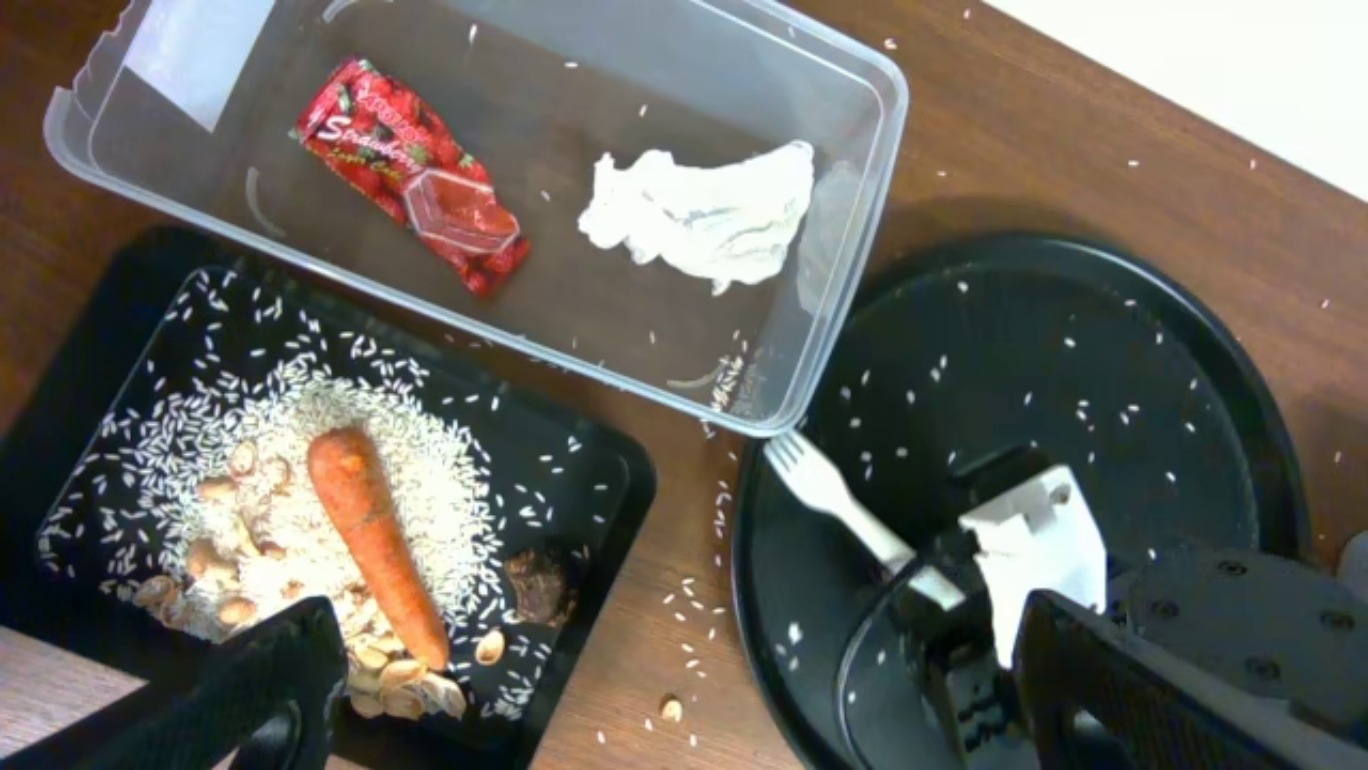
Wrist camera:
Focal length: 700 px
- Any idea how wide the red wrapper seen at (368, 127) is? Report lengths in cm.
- Roughly 5.2 cm.
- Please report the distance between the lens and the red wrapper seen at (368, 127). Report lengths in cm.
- Looks like 36.2 cm.
